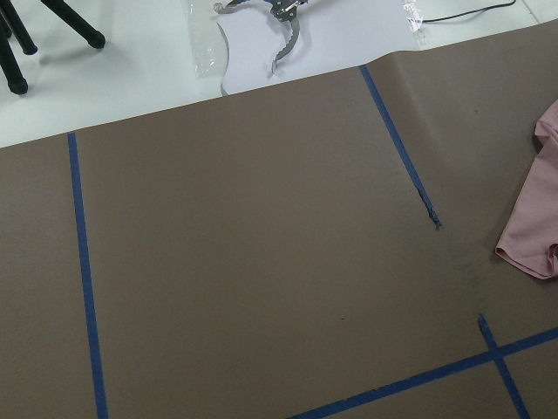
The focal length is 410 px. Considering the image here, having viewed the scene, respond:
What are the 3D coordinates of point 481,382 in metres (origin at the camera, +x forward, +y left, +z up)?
(0.415, -0.207, -0.175)

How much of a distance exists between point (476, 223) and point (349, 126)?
0.197 metres

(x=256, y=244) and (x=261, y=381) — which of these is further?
(x=256, y=244)

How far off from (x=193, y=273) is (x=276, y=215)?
0.117 m

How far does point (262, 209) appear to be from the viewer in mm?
485

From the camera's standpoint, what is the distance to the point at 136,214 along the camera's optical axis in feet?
1.577

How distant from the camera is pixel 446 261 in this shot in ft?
1.520

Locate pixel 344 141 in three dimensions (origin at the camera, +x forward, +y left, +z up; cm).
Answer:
(52.2, -8.4, 9.0)

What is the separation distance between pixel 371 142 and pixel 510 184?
17.8 cm

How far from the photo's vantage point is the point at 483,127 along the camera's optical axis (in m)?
0.533

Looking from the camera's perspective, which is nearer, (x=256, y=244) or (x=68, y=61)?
(x=256, y=244)

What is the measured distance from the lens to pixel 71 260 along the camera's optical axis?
0.459 metres

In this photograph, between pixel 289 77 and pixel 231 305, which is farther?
pixel 289 77

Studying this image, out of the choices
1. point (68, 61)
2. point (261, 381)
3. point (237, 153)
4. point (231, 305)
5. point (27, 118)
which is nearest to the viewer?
point (261, 381)

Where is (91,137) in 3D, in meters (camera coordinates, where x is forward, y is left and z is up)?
(0.520, 0.241, 0.095)

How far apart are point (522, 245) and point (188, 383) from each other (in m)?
0.402

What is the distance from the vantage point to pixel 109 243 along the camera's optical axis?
467mm

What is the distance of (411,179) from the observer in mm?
502

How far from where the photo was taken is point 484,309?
44.3cm

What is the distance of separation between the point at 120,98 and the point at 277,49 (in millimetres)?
279

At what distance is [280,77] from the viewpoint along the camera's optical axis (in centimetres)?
68.5

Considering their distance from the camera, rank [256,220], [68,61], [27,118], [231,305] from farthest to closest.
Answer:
[68,61] > [27,118] > [256,220] > [231,305]

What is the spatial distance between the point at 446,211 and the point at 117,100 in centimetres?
53.8
